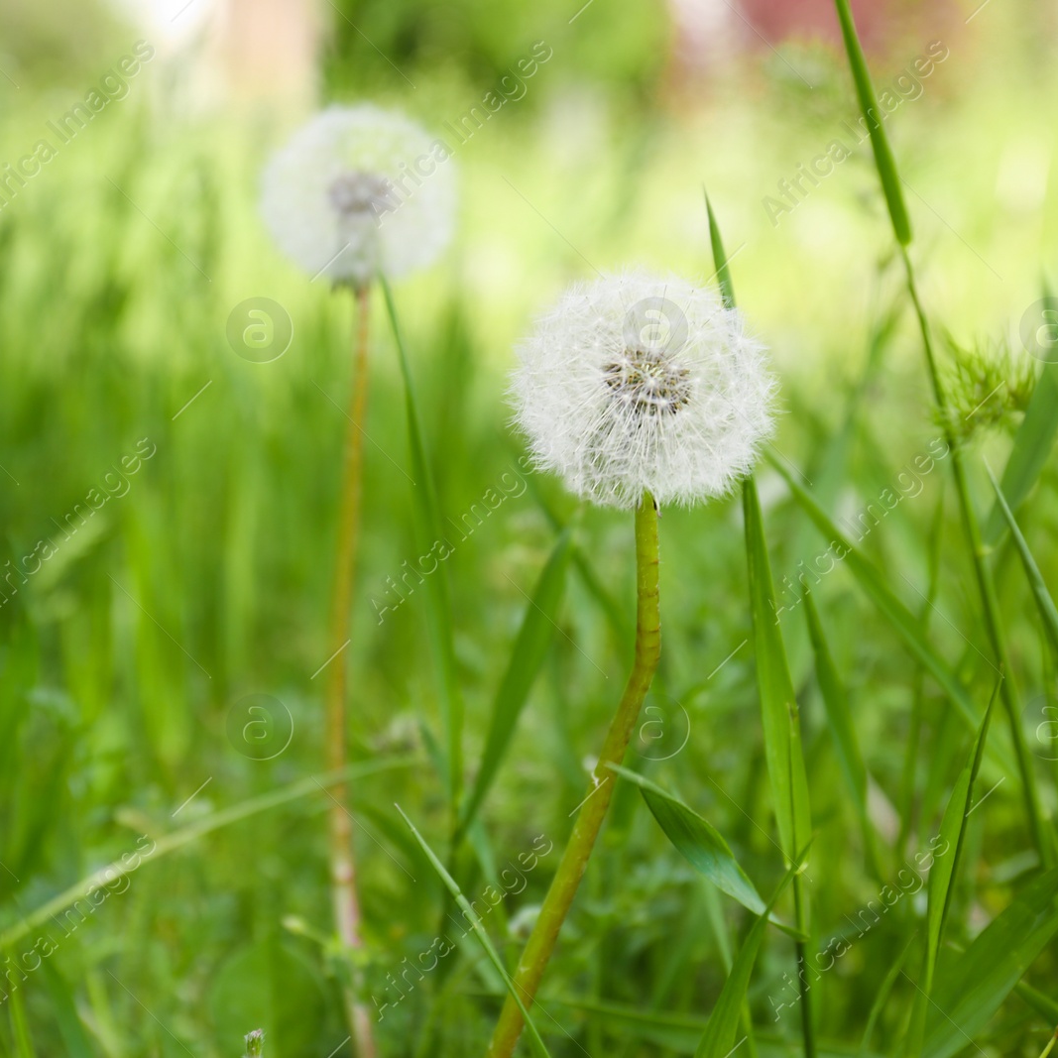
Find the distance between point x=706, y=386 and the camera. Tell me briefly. I'd say 23.6 cm.
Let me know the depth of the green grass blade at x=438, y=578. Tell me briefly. I'd say 27.4 cm.
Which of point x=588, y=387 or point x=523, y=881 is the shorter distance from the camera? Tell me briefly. Point x=588, y=387, by the look of it.
